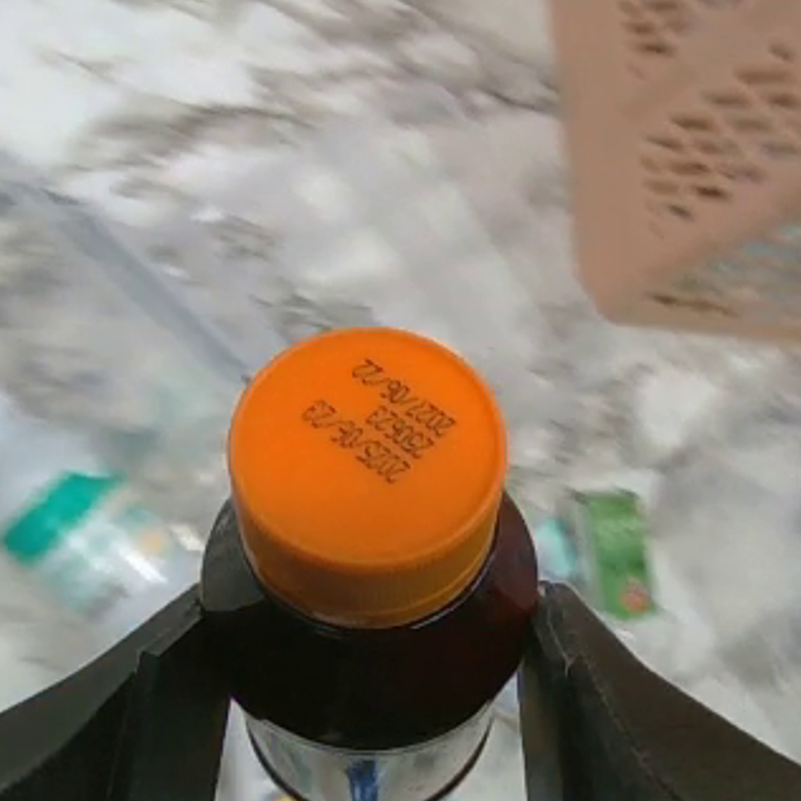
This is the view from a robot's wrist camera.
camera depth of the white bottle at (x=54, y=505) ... 31 centimetres
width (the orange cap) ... 3 centimetres
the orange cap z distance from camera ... 10 centimetres
